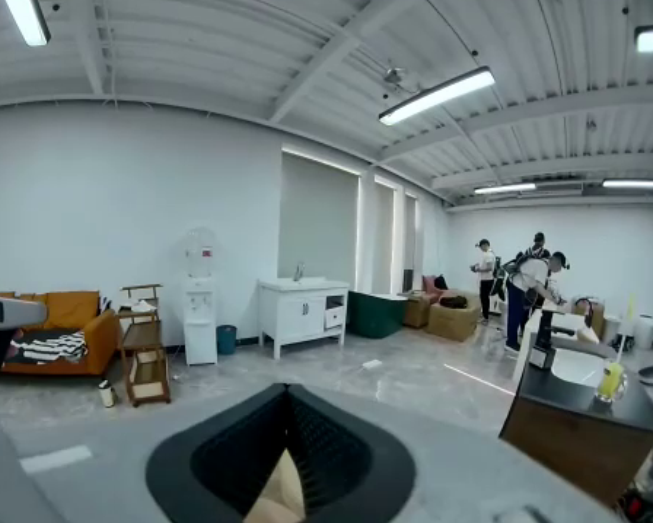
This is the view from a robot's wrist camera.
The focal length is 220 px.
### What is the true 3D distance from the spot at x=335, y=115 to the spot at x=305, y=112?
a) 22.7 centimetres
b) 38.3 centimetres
b

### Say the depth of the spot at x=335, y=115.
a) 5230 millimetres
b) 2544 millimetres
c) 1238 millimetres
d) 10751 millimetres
b

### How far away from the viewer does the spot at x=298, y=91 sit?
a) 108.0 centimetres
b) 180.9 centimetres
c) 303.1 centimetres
b

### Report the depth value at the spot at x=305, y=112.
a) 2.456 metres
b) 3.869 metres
a

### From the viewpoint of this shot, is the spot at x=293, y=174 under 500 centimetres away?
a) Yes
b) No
a

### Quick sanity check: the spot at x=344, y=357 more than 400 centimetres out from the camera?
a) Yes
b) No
b

